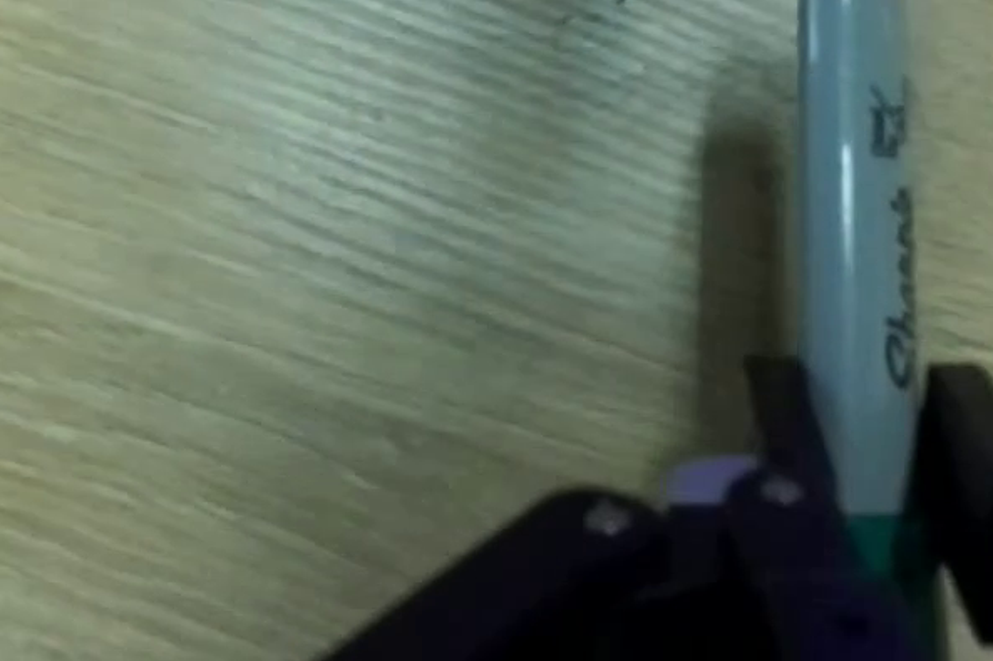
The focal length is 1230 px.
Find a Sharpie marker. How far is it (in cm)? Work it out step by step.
Position in the image: (854, 144)
Edge pixels: (787, 239), (912, 233)
Size in the image = √((912 - 787)² + (239 - 233)²) = 125 px
True size ≈ 1.7 cm
Distance = focal length × true size / size in the image = 1230 × 1.7 / 125 = 16.7 cm
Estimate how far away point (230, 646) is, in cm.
19.6
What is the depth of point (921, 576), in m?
0.161
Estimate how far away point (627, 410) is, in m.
0.209
